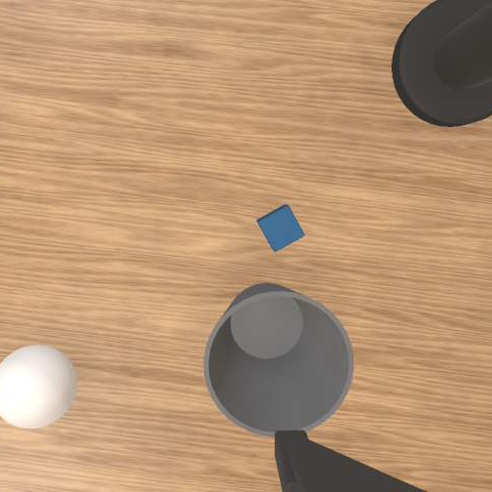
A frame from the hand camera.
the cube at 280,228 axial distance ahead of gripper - 0.23 m
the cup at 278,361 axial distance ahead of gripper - 0.24 m
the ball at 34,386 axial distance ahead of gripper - 0.20 m
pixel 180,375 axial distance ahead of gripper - 0.25 m
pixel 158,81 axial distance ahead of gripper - 0.26 m
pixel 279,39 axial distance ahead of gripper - 0.25 m
